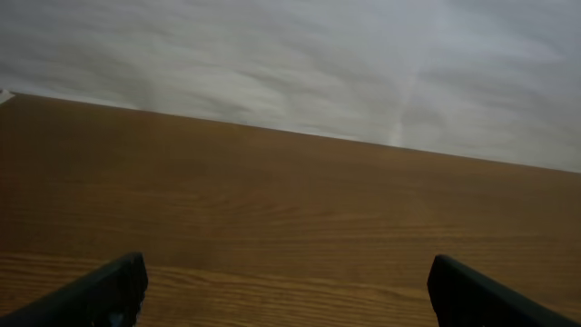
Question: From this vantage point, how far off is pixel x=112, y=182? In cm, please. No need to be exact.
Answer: Somewhere near 41 cm.

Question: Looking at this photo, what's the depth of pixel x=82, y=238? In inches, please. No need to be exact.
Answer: Somewhere near 13 in.

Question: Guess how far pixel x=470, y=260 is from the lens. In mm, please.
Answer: Maybe 382 mm.

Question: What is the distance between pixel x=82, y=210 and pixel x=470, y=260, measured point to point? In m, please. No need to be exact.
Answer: 0.50 m or so.

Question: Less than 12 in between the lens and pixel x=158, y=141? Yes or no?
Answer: no

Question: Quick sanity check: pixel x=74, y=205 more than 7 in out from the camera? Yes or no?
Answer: yes

